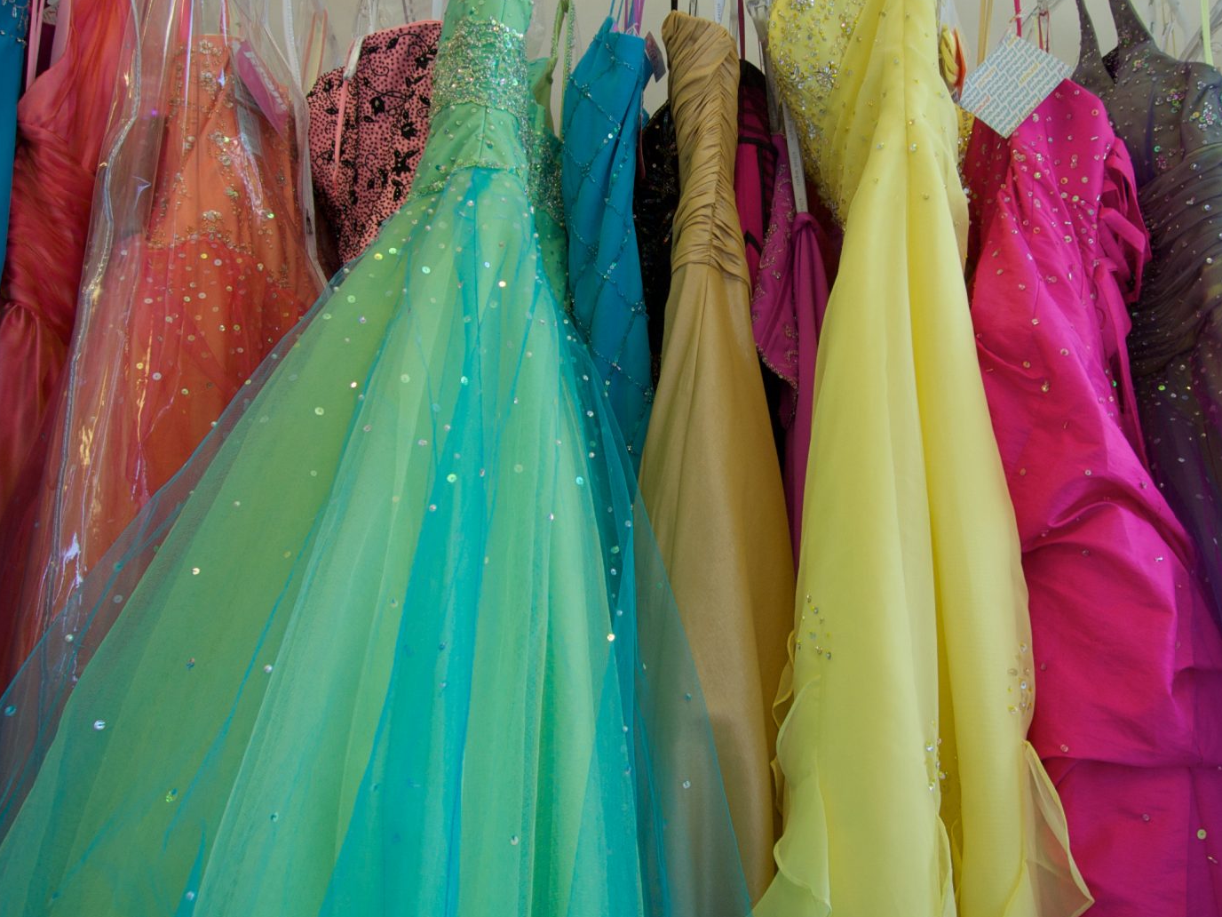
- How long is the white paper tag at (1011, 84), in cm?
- roughly 8.8 centimeters
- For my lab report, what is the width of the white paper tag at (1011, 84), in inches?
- roughly 2.4 inches
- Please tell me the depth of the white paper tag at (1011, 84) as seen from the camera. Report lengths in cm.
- roughly 99.1 centimeters
